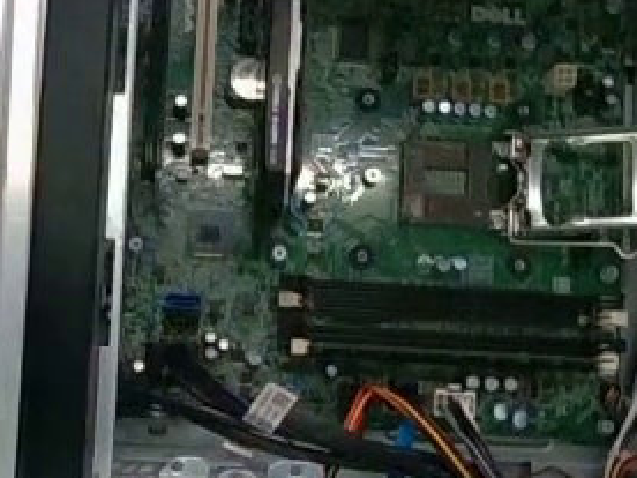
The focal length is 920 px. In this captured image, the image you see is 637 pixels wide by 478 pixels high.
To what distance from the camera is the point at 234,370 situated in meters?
0.413

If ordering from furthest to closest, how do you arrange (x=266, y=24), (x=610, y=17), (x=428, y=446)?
(x=610, y=17) → (x=266, y=24) → (x=428, y=446)

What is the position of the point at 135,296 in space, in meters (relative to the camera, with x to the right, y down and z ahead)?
(-0.084, 0.026, 0.413)

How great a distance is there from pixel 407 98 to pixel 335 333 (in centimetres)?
11.8

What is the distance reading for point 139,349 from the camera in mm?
405

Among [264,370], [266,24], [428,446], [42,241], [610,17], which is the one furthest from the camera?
[610,17]

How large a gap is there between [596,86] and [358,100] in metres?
0.115

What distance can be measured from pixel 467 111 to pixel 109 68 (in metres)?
0.219

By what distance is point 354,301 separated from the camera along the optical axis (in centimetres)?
42.2

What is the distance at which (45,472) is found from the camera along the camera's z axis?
0.247 metres

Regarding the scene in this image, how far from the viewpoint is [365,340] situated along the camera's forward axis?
41.7 cm

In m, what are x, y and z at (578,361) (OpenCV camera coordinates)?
(0.119, 0.057, 0.432)

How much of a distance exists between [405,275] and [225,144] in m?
0.103

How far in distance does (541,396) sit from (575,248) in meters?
0.072

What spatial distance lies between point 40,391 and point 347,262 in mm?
205

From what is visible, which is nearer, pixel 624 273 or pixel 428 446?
pixel 428 446

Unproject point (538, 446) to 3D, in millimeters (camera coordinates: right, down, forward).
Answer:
(102, 97, 430)

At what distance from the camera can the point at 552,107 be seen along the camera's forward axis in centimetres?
45.9

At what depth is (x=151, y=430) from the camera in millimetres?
408

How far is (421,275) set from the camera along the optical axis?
0.435 meters

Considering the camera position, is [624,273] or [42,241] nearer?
[42,241]

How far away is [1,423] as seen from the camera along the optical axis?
1.356 ft

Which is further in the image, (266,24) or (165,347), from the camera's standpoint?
(266,24)
